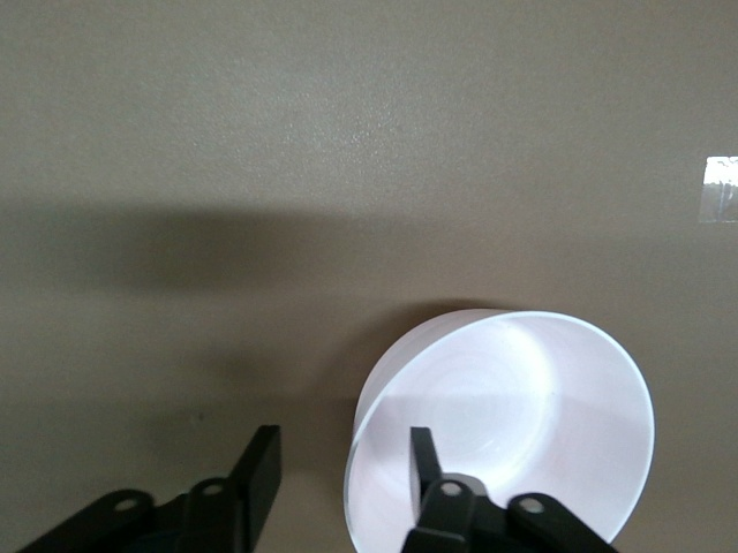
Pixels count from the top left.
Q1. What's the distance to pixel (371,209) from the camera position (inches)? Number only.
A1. 7.0

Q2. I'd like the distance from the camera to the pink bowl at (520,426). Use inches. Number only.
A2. 8.2

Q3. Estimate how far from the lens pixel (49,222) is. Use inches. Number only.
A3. 6.2

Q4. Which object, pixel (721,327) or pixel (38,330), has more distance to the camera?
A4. pixel (721,327)

